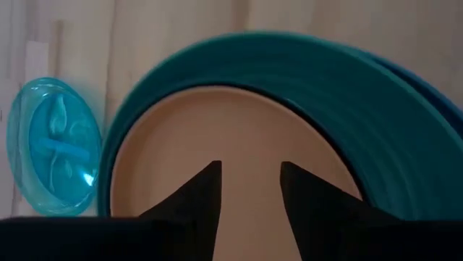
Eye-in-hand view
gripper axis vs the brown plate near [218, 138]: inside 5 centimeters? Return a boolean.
true
